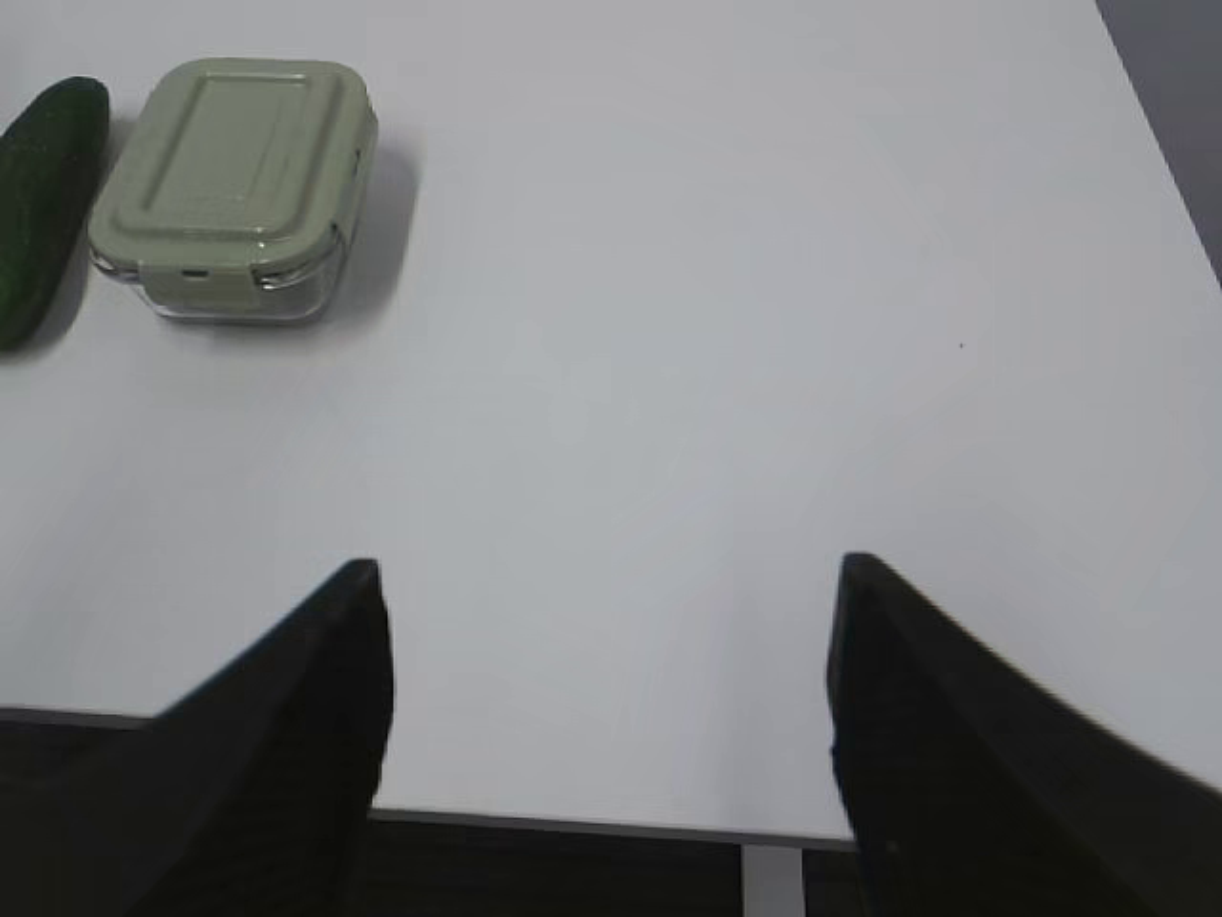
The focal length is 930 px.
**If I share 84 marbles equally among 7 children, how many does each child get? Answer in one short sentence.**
Each child gets 12 marbles.

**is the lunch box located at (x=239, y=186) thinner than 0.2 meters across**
Yes.

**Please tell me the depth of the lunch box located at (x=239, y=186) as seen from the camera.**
0.413 meters.

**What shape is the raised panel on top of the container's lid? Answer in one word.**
Rectangular

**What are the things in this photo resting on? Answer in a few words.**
A plain white tabletop

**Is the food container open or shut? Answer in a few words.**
Shut, with its lid on

